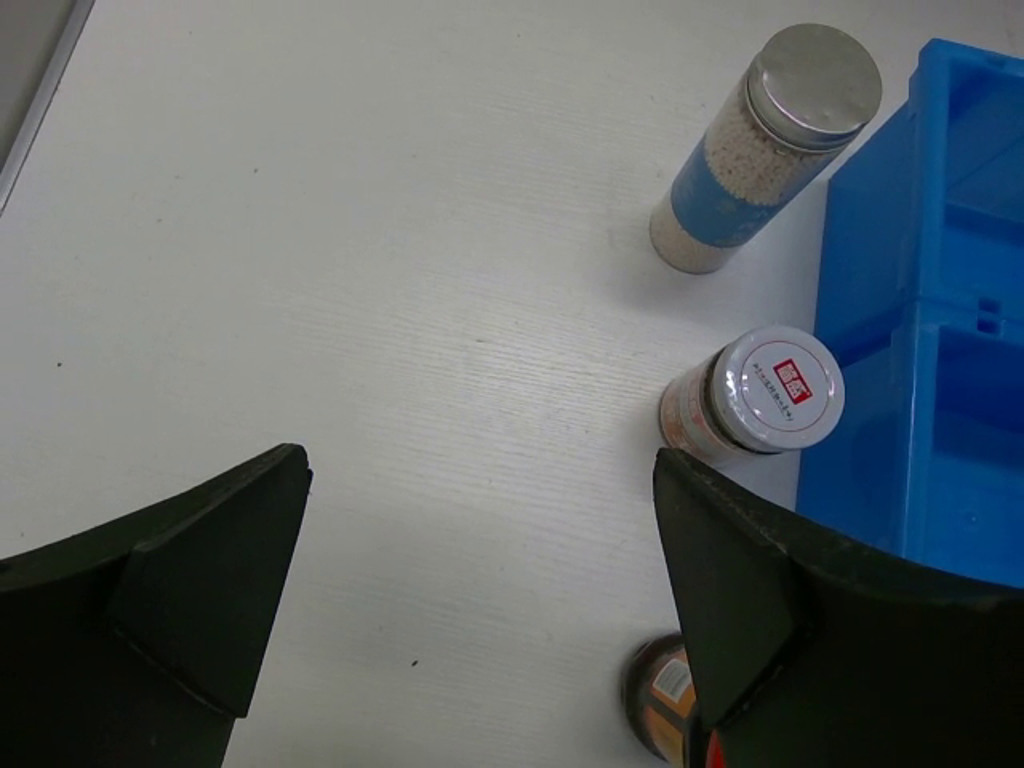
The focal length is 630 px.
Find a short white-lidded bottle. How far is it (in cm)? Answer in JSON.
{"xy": [765, 396], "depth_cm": 29.5}
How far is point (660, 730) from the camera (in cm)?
28.7
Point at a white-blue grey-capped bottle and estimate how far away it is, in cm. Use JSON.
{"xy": [808, 95], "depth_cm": 26.9}
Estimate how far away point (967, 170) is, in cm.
40.2
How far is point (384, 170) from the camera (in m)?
0.41
